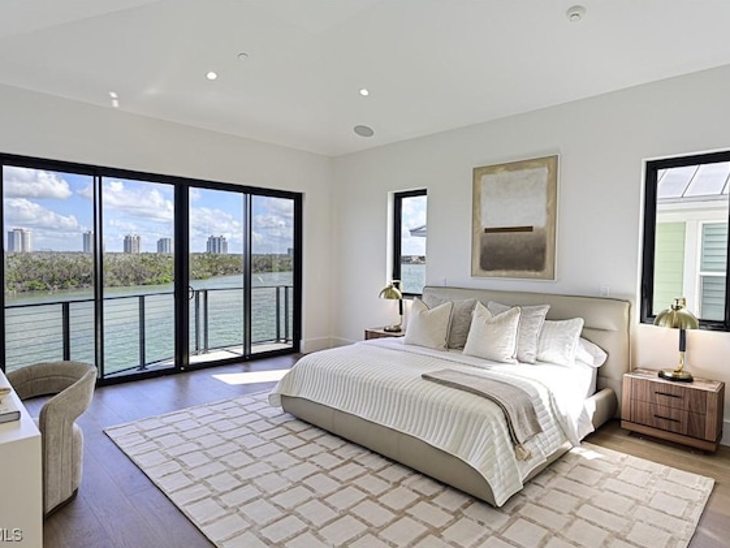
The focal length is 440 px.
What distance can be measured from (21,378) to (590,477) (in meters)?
3.91

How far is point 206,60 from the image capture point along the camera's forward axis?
4.24 m

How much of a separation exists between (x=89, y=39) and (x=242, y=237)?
2.83 m

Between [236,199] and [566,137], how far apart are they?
4.04m

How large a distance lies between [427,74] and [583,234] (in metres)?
2.23

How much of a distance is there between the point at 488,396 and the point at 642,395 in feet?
5.61

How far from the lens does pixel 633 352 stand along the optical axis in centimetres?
417

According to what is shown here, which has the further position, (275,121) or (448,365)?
(275,121)

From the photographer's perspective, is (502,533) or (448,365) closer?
(502,533)

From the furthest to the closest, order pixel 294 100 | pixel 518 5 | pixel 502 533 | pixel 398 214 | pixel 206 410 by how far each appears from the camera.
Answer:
1. pixel 398 214
2. pixel 294 100
3. pixel 206 410
4. pixel 518 5
5. pixel 502 533

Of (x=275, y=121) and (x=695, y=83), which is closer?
(x=695, y=83)

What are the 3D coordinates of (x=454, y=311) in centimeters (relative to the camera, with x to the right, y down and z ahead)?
(93, 39, 464)

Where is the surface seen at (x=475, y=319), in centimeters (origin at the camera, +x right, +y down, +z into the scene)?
(104, 43, 423)

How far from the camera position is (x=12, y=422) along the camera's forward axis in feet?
6.53

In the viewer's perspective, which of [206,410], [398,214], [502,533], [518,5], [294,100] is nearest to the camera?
[502,533]

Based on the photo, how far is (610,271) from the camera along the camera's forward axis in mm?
4310

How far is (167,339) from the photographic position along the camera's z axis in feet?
17.6

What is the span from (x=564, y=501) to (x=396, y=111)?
4.27 m

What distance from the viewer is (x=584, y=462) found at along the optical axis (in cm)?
332

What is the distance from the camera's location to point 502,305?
4.66 metres

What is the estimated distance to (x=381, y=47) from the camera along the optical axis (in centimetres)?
419

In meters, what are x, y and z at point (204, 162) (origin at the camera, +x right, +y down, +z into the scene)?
(-2.00, -1.40, 5.47)

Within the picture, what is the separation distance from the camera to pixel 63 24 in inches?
137
